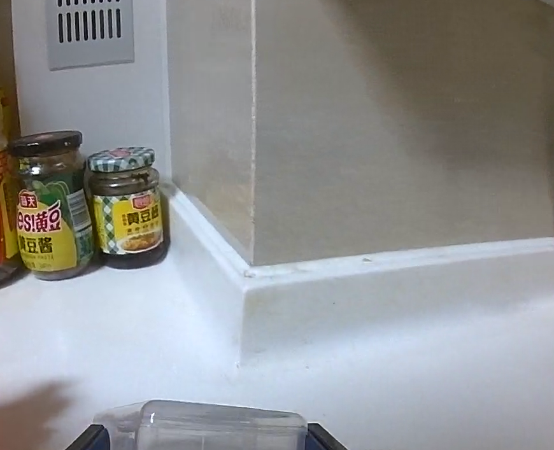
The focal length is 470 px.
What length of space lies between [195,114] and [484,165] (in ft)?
0.723

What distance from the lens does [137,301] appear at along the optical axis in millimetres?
354

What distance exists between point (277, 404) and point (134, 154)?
0.251m

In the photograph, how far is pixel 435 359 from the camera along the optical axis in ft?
0.991

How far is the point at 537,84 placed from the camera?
33.2 centimetres

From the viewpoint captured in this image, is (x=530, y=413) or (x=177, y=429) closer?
(x=177, y=429)

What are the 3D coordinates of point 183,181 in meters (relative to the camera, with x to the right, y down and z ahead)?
(-0.081, -0.040, 0.419)

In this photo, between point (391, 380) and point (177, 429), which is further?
point (391, 380)

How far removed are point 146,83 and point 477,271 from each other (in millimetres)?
335

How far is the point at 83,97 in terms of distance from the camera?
0.416m

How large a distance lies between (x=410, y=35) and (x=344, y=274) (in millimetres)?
156

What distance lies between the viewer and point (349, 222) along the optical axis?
0.296 meters

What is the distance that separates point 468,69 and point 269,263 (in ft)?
0.630

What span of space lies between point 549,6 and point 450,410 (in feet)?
1.054

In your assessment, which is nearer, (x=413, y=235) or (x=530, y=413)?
(x=530, y=413)

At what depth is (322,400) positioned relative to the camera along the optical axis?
0.839ft

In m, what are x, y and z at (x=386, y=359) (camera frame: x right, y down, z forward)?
(0.073, 0.085, 0.299)

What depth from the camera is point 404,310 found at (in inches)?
12.61

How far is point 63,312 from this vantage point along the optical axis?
1.091 ft

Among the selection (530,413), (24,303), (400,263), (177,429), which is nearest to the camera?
(177,429)

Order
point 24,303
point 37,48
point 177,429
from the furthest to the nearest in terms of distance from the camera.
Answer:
1. point 37,48
2. point 24,303
3. point 177,429

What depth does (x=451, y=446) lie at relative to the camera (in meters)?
0.224

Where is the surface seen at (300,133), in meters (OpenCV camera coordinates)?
(0.014, -0.051, 0.265)
